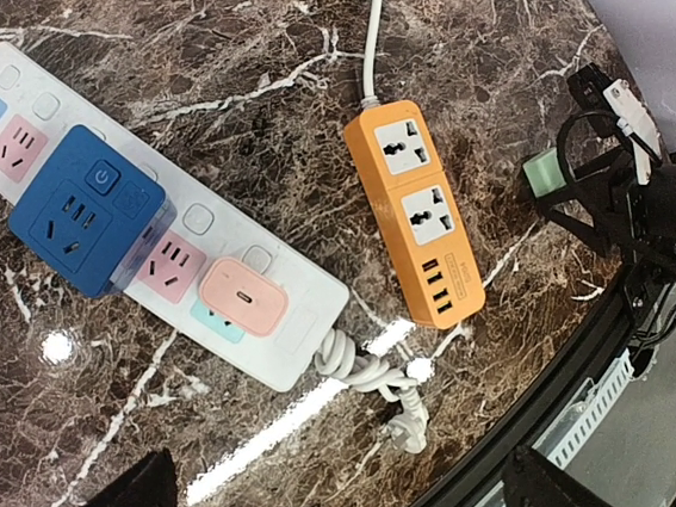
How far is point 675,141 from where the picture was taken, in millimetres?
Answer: 472 millimetres from the camera.
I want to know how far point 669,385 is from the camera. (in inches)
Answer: The depth is 16.7 inches.
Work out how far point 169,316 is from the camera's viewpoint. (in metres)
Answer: Around 0.219 metres.
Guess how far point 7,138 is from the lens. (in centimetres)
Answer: Depth: 18.8 centimetres.
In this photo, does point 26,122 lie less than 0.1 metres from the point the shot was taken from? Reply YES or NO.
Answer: NO
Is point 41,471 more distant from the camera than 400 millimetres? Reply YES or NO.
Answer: NO
